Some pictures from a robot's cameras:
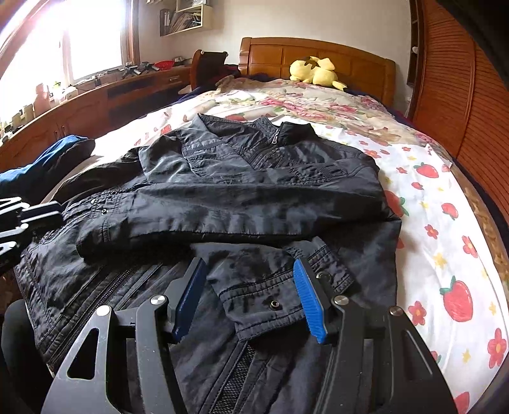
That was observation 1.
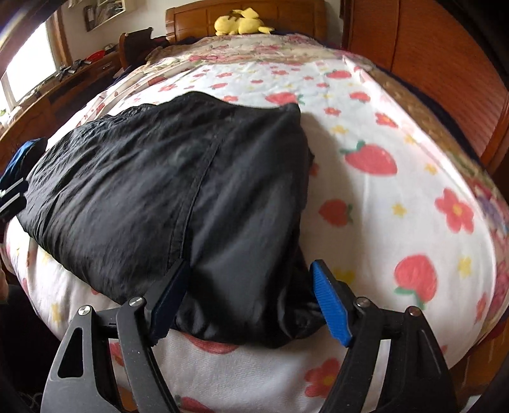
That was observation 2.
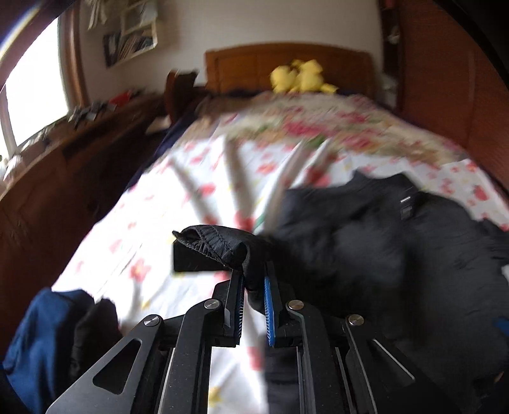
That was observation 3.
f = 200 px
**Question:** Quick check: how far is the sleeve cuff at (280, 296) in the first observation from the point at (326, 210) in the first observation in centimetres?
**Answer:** ~11.2 cm.

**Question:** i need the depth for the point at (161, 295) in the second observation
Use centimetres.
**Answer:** ~7.5 cm.

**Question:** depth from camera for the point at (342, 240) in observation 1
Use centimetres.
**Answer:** ~21.1 cm.

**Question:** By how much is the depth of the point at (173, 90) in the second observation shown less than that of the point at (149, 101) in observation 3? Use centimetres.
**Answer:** 78.9 cm.

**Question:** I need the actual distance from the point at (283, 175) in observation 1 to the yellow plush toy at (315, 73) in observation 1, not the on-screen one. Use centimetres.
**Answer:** ~136.9 cm.

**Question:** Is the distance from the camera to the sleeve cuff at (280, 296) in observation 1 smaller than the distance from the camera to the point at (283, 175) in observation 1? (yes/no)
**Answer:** Yes.

